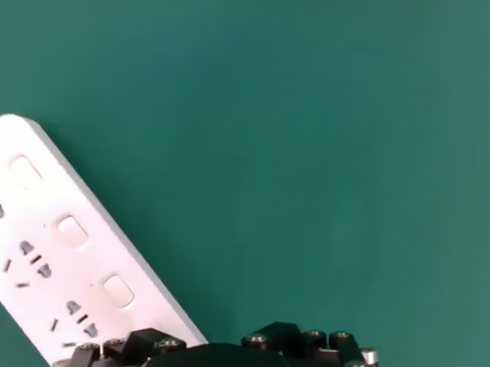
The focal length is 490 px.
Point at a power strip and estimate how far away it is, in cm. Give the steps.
Location: (80, 290)
Opposite edges: (4, 305), (112, 221)
Apparent size = sqrt((112 - 4)**2 + (305 - 221)**2) = 137 px
Actual size ~ 7.5 cm
Distance = focal length * actual size / apparent size = 490 * 7.5 / 137 = 26.8 cm
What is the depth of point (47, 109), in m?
0.305
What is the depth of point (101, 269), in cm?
27.3
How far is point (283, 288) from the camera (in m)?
0.305
